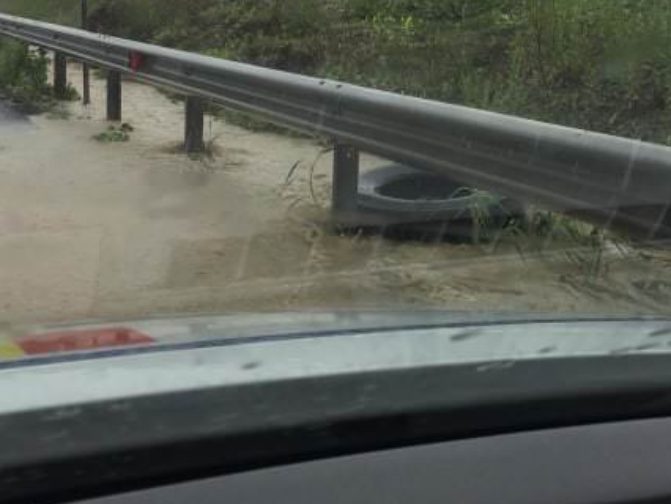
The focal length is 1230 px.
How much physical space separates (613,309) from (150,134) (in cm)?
643

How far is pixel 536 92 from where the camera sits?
949 centimetres

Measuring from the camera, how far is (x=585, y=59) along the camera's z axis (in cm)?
963

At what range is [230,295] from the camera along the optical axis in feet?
19.0

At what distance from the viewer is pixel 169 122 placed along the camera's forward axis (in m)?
12.3

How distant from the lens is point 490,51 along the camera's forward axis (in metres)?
12.1

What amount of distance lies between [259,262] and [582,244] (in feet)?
5.62

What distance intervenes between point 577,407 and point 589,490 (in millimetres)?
260

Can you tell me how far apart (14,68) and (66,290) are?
1014 cm

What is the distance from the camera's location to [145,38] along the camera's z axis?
2011 cm

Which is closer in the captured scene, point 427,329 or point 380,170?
point 427,329

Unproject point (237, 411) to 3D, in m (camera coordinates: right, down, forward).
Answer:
(-0.17, 0.27, 2.16)

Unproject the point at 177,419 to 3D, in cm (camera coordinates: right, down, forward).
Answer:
(-26, 28, 211)

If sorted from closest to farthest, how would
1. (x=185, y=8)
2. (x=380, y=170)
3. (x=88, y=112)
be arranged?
(x=380, y=170) → (x=88, y=112) → (x=185, y=8)

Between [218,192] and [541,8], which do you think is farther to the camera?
[541,8]

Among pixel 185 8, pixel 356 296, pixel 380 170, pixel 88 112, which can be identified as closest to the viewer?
pixel 356 296

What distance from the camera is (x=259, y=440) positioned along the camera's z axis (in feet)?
6.99

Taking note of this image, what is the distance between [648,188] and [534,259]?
1.62 m

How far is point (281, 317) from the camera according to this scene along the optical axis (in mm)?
3508

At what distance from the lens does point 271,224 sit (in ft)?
24.5

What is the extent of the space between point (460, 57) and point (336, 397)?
1010 cm

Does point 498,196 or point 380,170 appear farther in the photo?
point 380,170

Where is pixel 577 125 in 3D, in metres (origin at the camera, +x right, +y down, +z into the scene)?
(1.73, -0.91, 8.71)
